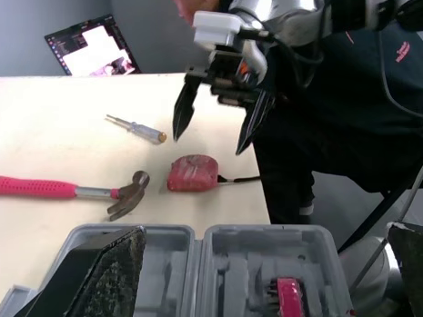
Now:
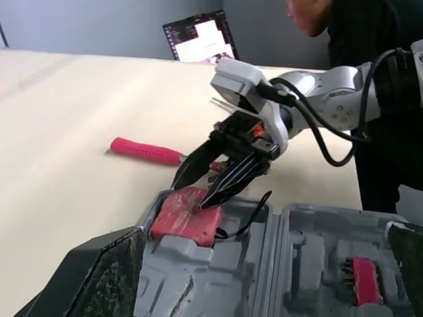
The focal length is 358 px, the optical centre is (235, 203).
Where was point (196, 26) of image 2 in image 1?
[84, 34]
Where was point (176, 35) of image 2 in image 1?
[62, 46]
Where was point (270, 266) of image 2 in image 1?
[191, 296]
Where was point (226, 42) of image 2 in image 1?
[119, 47]
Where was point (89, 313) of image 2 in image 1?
on the gripper
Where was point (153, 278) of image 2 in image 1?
out of view
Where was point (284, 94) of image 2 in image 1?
moved
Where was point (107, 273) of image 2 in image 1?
on the gripper
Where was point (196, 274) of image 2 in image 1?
out of view
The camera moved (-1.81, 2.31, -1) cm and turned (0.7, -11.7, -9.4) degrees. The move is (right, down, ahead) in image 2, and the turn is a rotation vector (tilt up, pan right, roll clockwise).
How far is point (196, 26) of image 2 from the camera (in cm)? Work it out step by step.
In image 1: (84, 34)
Lens distortion: small
With the camera's turn undone = (84, 34) rotated by (-0.7, 11.7, 9.4) degrees = (191, 33)
Disparity in y = 33 - 26 = 7 px, too small to triangulate
Estimated depth ~ 112.2 cm
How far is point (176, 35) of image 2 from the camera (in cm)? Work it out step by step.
In image 1: (62, 46)
Lens distortion: small
With the camera's turn undone = (62, 46) rotated by (-0.7, 11.7, 9.4) degrees = (170, 43)
Disparity in y = 43 - 35 = 8 px, too small to triangulate
Estimated depth ~ 107.5 cm
